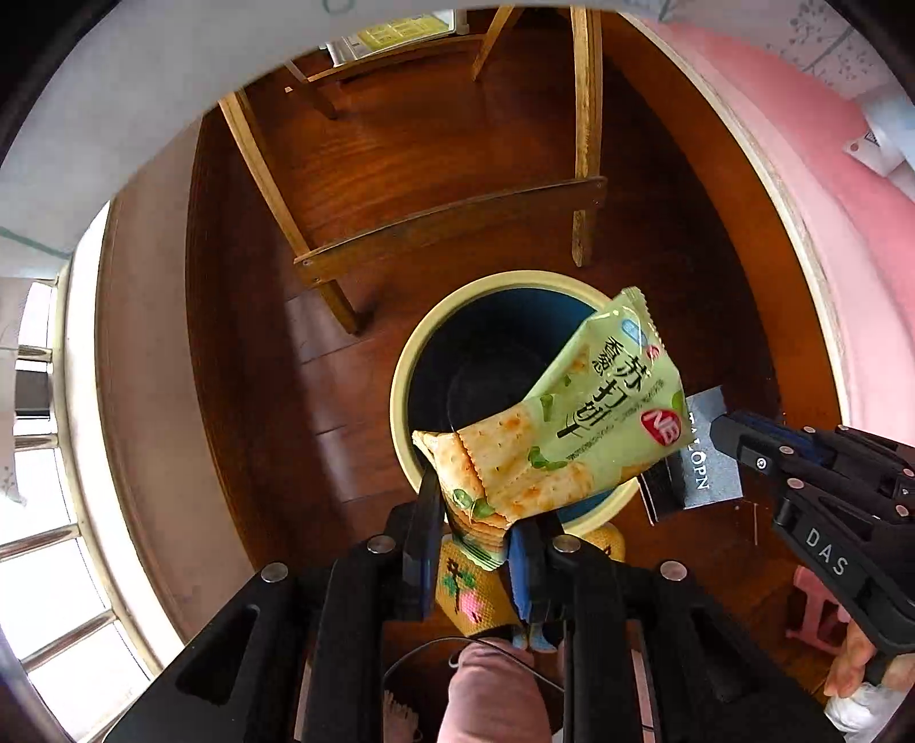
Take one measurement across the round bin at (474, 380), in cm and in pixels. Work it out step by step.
Real size ≈ 21.2 cm
Edges: (391, 429), (565, 276)
Apparent size = √((565 - 391)² + (429 - 276)²) = 232 px
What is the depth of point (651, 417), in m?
0.097
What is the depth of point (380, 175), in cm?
58.2
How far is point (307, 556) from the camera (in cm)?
57.0
